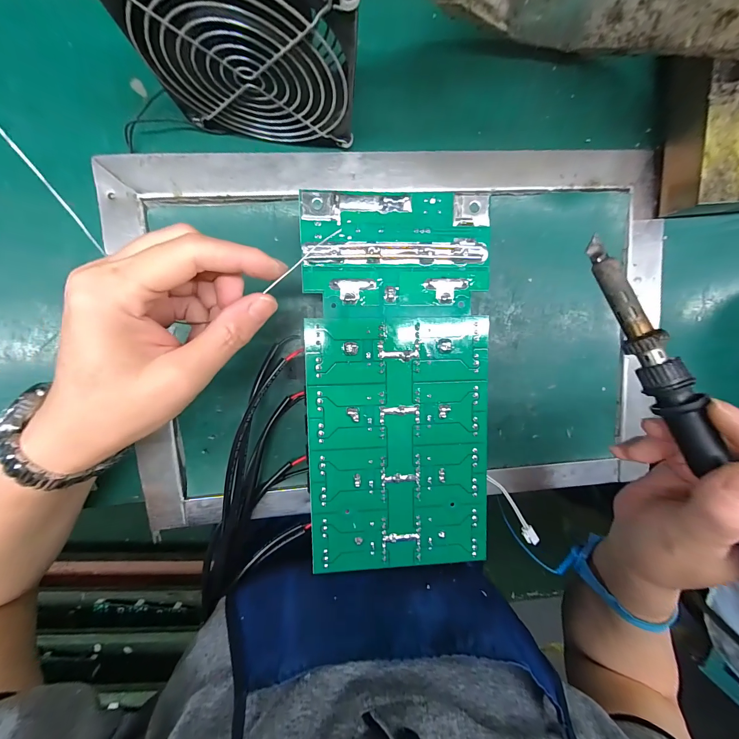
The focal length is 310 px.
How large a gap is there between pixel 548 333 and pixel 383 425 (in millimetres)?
179

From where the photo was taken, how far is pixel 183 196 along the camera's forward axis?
0.238 metres

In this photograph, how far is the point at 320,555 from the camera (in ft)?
0.737

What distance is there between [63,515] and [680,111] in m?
0.537

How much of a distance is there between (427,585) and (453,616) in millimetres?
26

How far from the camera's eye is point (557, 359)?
286 millimetres

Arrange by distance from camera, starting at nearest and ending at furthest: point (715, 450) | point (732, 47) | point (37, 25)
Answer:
point (715, 450)
point (732, 47)
point (37, 25)

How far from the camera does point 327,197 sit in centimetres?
20.3

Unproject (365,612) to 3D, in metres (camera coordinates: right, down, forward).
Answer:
(-0.003, 0.158, 0.204)

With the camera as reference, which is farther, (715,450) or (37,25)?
(37,25)

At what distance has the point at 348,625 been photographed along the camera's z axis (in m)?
0.195

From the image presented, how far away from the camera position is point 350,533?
0.227 m

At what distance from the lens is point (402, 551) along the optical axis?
23.0 cm

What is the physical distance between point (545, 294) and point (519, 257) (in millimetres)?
41

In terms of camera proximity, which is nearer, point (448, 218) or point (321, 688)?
point (321, 688)

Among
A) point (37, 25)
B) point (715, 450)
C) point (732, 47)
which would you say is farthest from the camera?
point (37, 25)

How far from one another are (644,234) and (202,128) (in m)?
0.372

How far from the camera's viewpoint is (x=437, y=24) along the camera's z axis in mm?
237

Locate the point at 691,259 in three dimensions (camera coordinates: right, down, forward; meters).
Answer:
(0.342, -0.117, 0.334)

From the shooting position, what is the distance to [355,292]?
0.211 m

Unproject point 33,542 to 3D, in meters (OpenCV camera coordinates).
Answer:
(-0.212, 0.109, 0.198)

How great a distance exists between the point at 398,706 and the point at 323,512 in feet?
0.351
